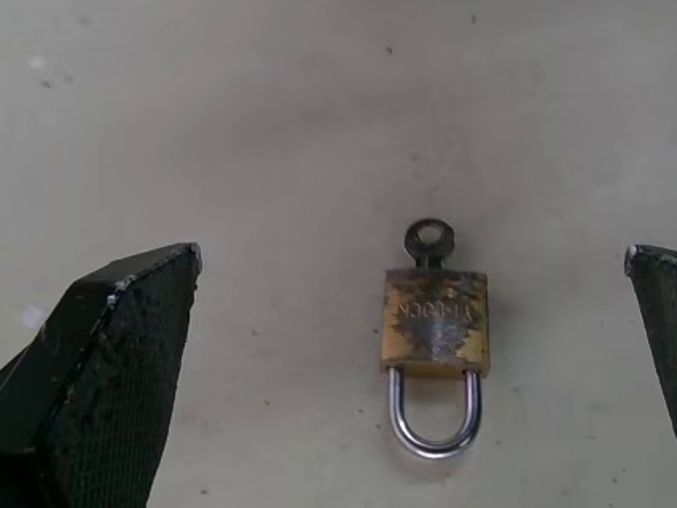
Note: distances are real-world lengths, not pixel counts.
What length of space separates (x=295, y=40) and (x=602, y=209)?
10.0cm

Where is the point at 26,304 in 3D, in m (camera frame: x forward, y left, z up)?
(0.142, 0.069, -0.011)

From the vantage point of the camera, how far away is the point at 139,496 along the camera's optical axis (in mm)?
80

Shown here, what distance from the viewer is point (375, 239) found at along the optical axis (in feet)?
0.493

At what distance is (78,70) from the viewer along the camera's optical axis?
0.183m

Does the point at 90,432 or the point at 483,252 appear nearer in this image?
the point at 90,432

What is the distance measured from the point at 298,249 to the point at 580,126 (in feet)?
0.269

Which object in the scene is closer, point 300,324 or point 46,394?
point 46,394

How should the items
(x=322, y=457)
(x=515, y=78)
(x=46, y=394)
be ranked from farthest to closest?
(x=515, y=78) → (x=322, y=457) → (x=46, y=394)

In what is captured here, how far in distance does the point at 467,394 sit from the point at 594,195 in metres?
0.061

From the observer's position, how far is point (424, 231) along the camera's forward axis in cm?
15.0

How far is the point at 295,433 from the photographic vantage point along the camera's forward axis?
0.128 metres

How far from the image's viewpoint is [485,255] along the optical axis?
14.7cm

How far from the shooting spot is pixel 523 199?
0.503 ft

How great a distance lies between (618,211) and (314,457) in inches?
3.61

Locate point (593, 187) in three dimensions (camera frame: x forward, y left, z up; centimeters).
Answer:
(15.4, -6.4, 1.7)

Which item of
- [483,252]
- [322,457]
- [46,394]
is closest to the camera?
[46,394]

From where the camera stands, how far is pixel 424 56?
0.180 m

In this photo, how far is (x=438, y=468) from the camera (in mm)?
125

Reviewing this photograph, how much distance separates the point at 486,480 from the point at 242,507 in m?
0.046

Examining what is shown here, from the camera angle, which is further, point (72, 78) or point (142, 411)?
point (72, 78)

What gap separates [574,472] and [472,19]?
0.132 meters

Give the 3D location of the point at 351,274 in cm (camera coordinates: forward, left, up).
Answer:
(14.6, -0.3, -0.5)
